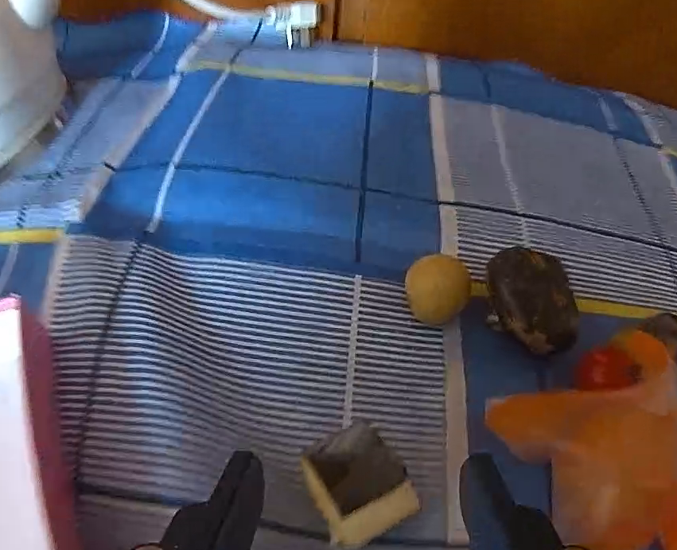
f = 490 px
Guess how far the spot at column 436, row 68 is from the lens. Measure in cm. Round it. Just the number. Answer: 32
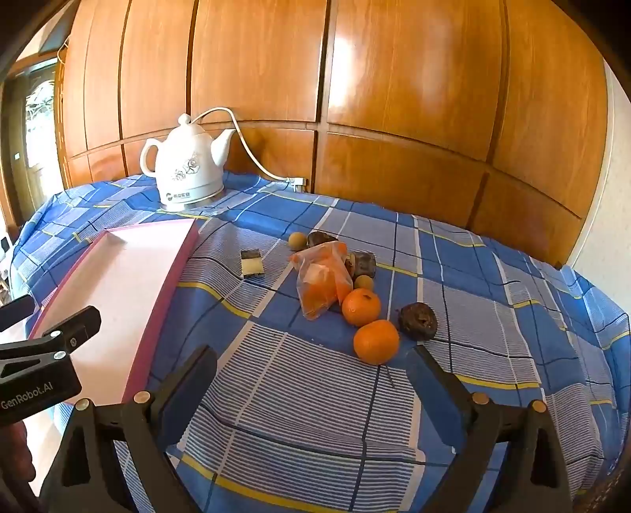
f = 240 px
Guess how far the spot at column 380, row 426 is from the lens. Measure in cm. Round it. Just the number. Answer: 16
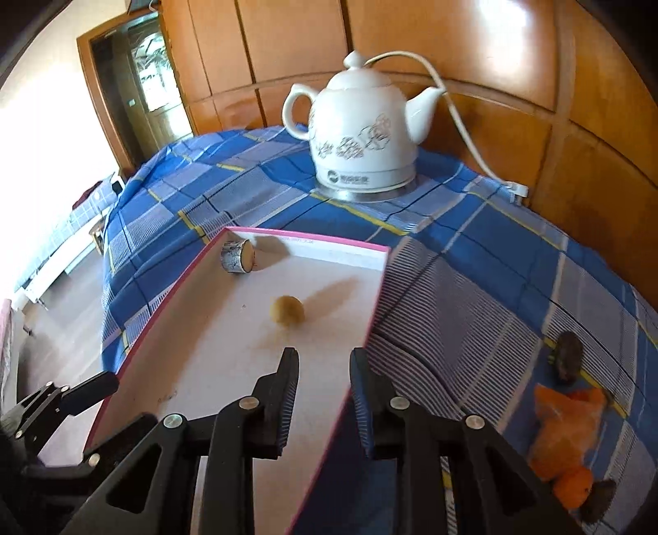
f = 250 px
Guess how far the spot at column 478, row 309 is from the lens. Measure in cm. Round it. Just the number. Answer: 20
